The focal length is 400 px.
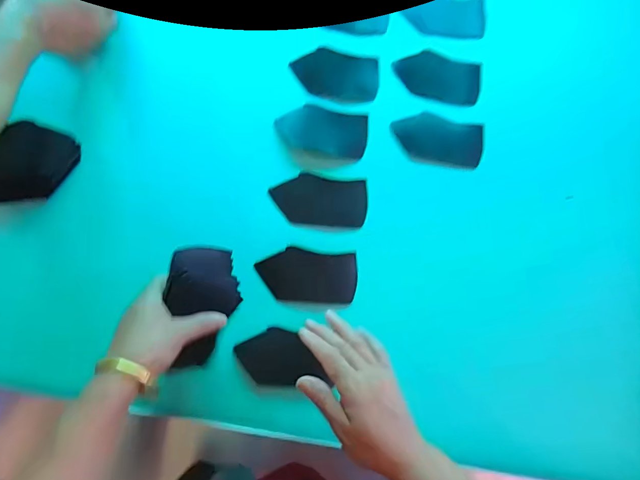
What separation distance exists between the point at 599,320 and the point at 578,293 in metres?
0.045

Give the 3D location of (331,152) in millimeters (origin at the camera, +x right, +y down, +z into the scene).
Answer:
(14, -124, 568)

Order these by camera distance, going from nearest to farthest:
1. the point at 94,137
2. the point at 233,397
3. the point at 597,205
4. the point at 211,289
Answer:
the point at 211,289 → the point at 233,397 → the point at 94,137 → the point at 597,205

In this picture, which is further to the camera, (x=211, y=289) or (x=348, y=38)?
(x=348, y=38)

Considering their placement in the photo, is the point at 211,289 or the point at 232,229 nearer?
the point at 211,289

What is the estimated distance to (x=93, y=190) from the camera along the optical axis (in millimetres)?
528

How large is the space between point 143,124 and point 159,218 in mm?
144

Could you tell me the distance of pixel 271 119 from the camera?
1.873 ft

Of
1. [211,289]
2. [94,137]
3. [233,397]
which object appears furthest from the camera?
[94,137]

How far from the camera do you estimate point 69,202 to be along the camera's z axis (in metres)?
0.519

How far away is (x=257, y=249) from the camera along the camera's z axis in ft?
1.713

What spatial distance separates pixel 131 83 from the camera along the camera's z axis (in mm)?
567

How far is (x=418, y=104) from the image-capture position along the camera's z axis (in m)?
0.594

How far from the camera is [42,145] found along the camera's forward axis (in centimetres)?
49.6

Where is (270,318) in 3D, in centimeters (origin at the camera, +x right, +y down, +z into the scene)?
(-6.5, 10.0, 50.3)

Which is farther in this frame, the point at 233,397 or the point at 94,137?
the point at 94,137

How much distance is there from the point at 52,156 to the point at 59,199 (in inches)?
2.24

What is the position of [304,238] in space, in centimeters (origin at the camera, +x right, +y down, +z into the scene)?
(-2.3, -0.2, 52.9)

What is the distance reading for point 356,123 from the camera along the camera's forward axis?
0.582 m

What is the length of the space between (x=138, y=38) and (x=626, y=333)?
0.806 metres

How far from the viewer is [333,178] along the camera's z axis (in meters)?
0.559

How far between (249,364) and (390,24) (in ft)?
1.775

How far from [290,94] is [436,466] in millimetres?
488
